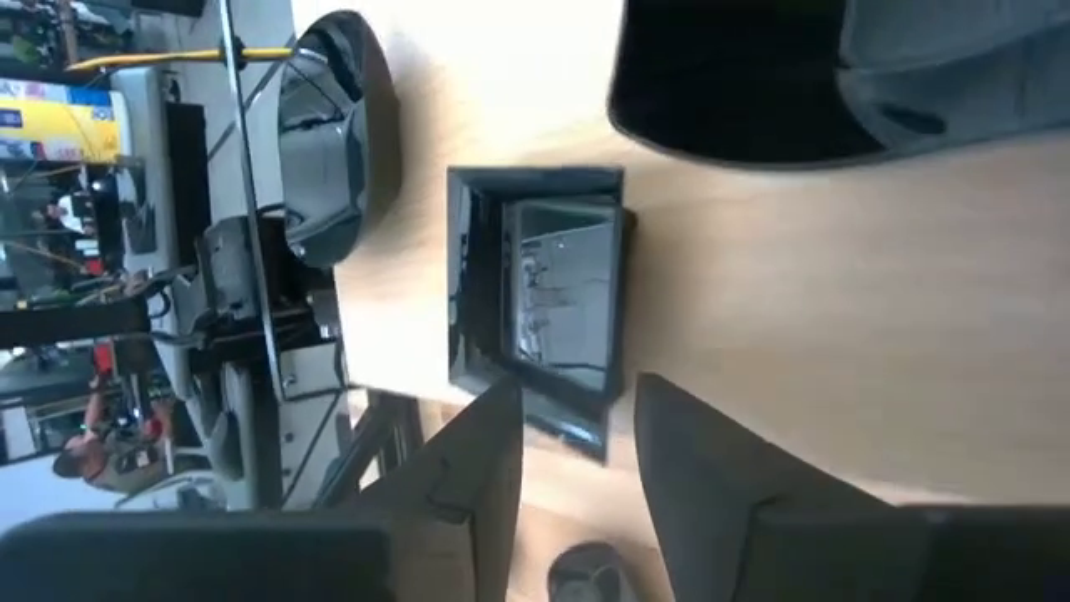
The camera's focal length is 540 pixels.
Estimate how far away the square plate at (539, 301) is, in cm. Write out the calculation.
Physical span ~ 6.4 cm
Edge pixels: (539, 168), (539, 430)
Span in pixels = 430 - 168 = 262 px
Depth = focal length * physical span / span in pixels = 540 * 6.4 / 262 = 13.2 cm
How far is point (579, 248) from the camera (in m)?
0.128
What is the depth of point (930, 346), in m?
0.079
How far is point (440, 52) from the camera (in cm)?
16.7
